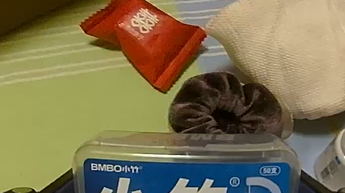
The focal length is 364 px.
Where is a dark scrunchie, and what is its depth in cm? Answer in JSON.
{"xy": [225, 109], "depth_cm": 17.7}
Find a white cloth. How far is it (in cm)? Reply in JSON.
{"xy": [293, 48], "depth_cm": 18.2}
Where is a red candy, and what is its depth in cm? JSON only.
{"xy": [145, 34], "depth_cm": 21.6}
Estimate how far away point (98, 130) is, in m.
0.199
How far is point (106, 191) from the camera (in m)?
0.120
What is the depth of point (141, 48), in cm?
21.6
